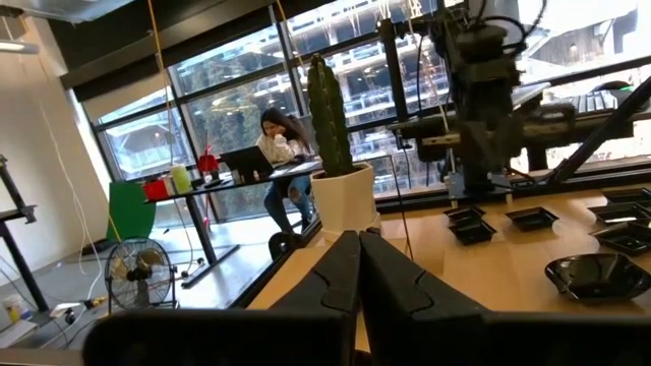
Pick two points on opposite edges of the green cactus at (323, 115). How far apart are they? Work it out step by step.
Real size: about 6.3 cm
Opposite edges: (312, 118), (343, 112)
Size in the image = sqrt((343 - 312)^2 + (118 - 112)^2) = 32 px
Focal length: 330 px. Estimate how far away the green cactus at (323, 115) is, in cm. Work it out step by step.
Distance = focal length * real size / size in the image = 330 * 6.3 / 32 = 65.0 cm
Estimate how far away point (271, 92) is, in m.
3.436
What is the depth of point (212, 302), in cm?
210.4
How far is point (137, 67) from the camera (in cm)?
360.0
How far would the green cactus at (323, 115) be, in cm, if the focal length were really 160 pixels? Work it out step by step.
Distance = focal length * real size / size in the image = 160 * 6.3 / 32 = 31.5 cm
